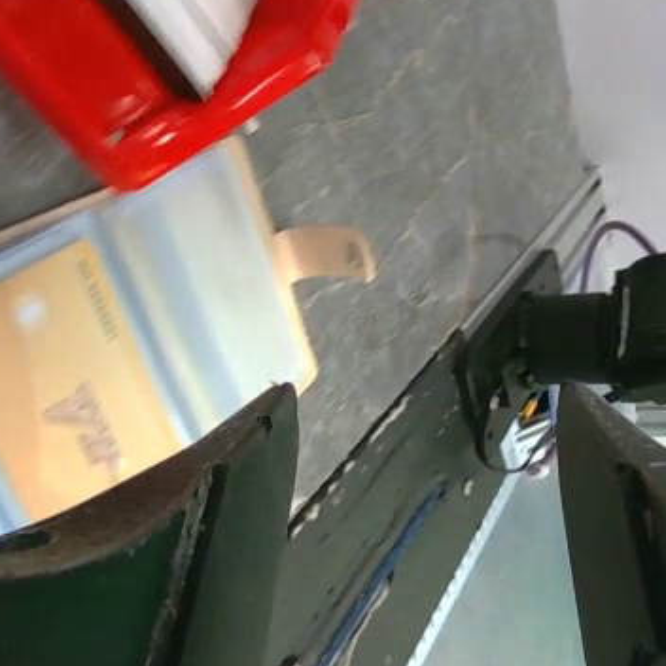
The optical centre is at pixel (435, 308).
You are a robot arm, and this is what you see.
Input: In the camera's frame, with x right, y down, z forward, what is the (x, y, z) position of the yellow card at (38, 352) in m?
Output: (-0.103, 0.012, 0.192)
